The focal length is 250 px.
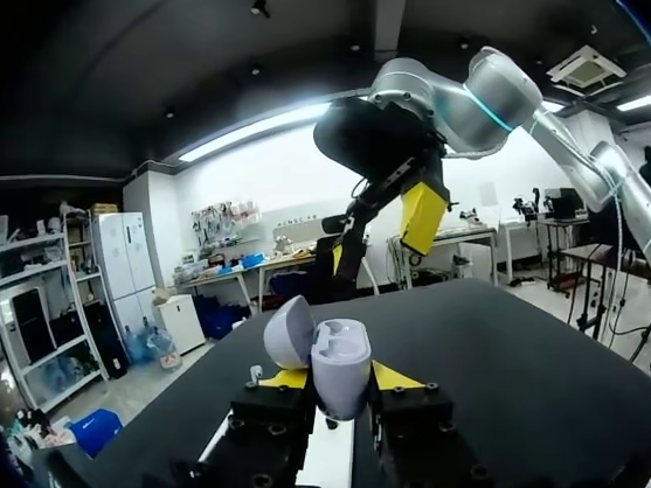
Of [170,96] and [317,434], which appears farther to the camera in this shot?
[170,96]

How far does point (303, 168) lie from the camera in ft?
10.501

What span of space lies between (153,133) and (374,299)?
4.196 metres

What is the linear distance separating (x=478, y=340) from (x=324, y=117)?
36.6 centimetres

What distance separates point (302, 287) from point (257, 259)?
2.865 feet

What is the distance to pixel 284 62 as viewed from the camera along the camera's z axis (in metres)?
2.485

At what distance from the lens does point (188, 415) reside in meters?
0.245

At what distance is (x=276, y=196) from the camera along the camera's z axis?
128.56 inches

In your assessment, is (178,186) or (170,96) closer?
(170,96)

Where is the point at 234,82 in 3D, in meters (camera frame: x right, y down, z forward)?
(-1.239, -2.173, 2.604)

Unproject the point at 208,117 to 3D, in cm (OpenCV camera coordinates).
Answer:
(-166.2, -181.8, 287.4)

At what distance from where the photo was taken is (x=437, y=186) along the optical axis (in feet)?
0.470

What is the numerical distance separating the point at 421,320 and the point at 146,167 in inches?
162.66

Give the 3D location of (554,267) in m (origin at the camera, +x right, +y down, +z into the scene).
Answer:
(2.832, 0.202, 2.071)

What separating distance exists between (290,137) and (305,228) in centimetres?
133.2

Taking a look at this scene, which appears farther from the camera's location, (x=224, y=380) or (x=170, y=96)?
(x=170, y=96)

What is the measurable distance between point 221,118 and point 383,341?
136.97 inches

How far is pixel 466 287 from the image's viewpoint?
55.7 cm

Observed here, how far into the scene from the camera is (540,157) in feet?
8.213

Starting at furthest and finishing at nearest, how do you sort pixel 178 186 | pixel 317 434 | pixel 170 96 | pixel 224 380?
pixel 178 186 → pixel 170 96 → pixel 224 380 → pixel 317 434

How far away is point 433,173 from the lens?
149 mm

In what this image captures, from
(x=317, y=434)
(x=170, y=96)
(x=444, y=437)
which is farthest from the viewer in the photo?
(x=170, y=96)

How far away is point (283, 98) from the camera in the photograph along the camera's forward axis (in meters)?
2.728
